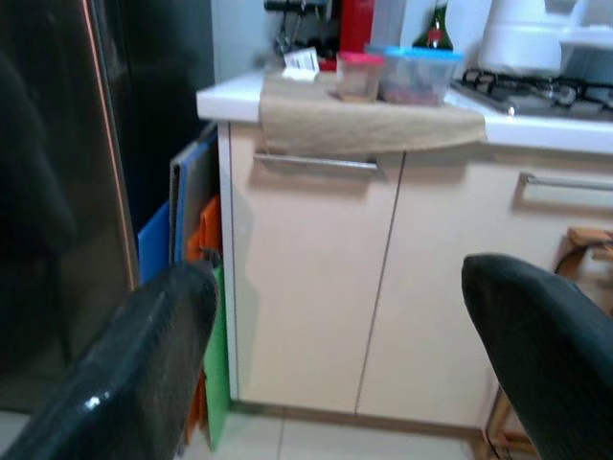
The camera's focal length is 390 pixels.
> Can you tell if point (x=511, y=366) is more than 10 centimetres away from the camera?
no
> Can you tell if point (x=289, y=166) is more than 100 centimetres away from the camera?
no
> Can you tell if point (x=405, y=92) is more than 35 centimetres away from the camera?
yes
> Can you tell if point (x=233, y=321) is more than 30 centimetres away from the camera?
yes
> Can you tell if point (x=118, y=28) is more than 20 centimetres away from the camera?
yes
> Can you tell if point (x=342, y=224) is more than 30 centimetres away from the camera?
yes
